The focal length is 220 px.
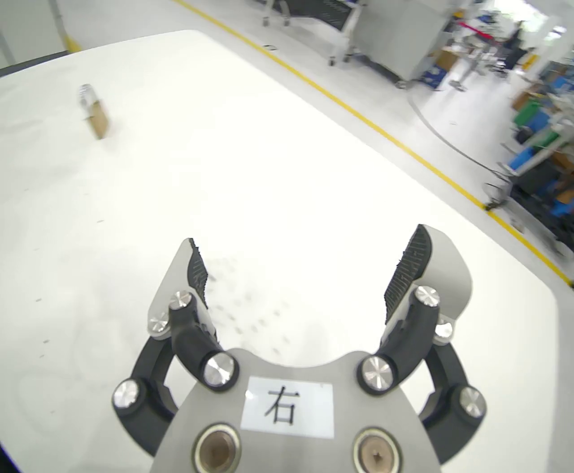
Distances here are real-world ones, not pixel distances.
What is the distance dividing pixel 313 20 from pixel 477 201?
348.9 centimetres

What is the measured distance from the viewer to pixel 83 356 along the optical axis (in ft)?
0.557

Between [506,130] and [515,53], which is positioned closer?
[506,130]

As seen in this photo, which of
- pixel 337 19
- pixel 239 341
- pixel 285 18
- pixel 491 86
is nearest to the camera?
pixel 239 341

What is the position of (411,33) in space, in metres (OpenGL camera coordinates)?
(1.310, 2.135, -2.216)

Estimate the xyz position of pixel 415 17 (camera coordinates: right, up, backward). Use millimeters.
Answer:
(1302, 2236, -2105)

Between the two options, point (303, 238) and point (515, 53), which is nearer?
point (303, 238)

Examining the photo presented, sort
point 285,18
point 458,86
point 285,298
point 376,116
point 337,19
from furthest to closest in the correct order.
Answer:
point 458,86
point 285,18
point 337,19
point 376,116
point 285,298

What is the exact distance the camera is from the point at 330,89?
206.5 cm

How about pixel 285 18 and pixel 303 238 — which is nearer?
pixel 303 238

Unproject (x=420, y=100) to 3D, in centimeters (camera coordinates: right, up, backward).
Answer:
(152.4, 150.7, -247.9)

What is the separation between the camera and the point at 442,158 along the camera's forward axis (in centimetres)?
193.1

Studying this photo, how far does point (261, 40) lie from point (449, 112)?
7.745ft

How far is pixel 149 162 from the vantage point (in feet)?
0.927

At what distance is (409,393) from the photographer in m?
0.219

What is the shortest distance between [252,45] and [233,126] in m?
2.542

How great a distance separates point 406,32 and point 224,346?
10.931ft

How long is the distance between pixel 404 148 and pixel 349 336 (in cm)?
203.5

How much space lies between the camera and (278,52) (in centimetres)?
223.3

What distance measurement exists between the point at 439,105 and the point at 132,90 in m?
3.262

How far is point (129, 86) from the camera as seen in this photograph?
34.6cm

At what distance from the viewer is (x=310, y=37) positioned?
2669 mm

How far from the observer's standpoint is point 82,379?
162 millimetres
